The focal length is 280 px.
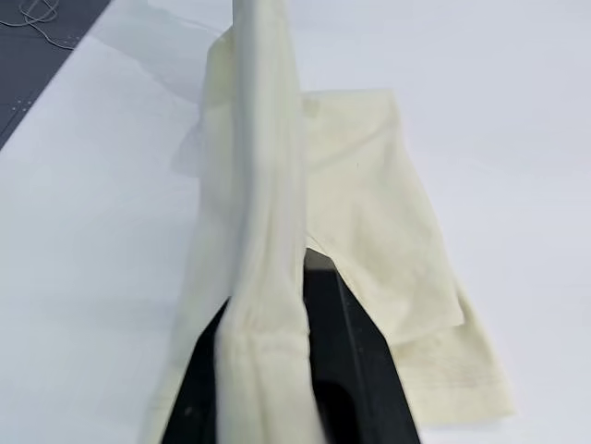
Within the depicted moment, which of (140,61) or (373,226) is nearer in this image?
(373,226)

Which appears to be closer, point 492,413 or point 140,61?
point 492,413

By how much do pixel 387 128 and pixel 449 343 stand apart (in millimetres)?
156

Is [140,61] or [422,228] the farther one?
[140,61]

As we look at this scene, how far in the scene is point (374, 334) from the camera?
0.062 metres

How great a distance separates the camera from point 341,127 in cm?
20.6

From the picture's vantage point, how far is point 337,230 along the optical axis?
165mm

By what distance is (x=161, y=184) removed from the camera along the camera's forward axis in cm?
18.6

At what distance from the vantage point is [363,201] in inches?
7.07

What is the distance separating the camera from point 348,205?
176 millimetres

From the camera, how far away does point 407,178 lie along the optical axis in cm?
19.6

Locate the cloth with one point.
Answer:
(263,230)

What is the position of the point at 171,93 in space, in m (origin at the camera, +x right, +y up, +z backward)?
(-0.100, 0.115, -0.226)

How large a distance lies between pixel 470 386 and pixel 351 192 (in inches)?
4.78

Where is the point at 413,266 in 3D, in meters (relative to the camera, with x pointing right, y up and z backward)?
(0.067, -0.017, -0.158)

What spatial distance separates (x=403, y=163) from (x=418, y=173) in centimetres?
1.5

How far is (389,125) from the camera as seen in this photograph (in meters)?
0.218

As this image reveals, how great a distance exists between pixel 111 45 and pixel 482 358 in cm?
36.4
